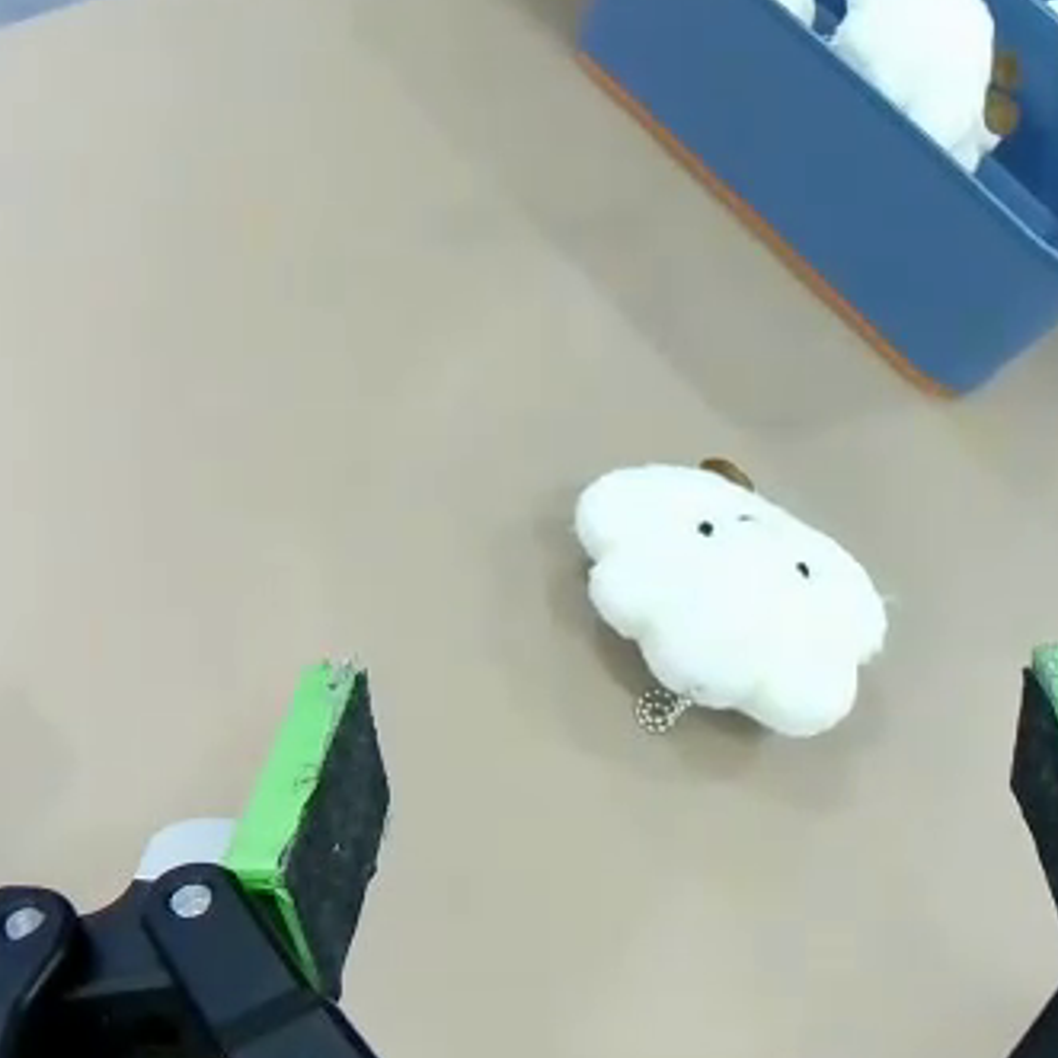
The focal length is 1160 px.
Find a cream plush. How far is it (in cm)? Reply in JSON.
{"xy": [733, 592], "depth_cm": 32.7}
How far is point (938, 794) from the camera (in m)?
0.371
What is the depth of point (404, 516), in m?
0.350
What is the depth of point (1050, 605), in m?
0.449
